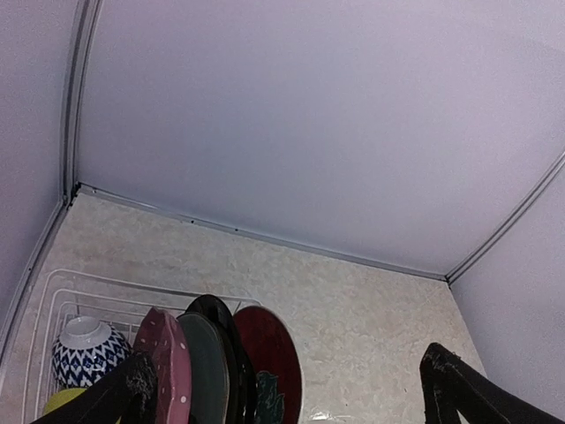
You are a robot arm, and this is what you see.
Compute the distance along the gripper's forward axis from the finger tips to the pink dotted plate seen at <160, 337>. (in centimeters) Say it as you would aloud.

thirteen centimetres

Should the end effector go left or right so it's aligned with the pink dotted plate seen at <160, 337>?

left

